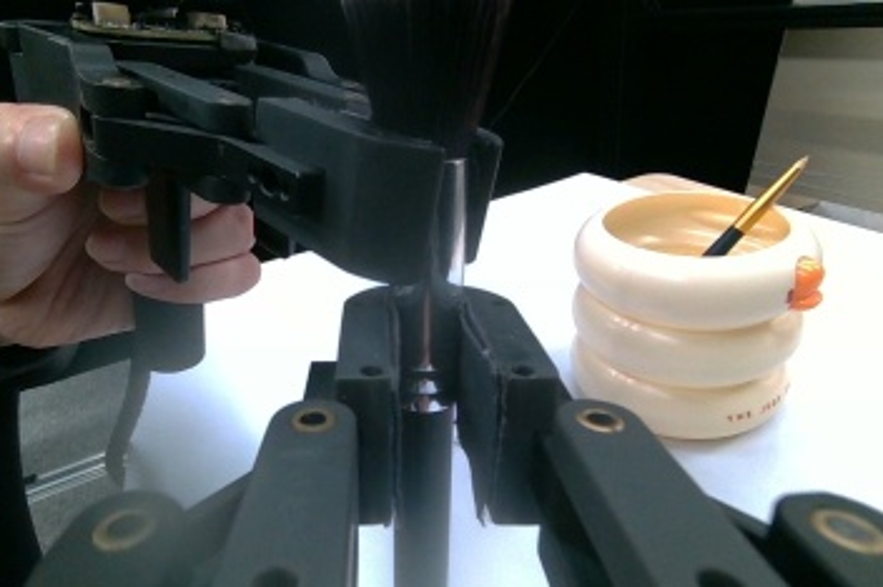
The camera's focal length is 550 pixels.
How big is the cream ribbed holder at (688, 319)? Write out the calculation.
True size: about 12.5 cm
Edge pixels: (694, 438), (700, 194)
Apparent size = sqrt((700 - 694)^2 + (438 - 194)^2) = 244 px
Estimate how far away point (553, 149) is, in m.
1.094
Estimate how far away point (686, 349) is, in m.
0.238
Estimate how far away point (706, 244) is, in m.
0.291
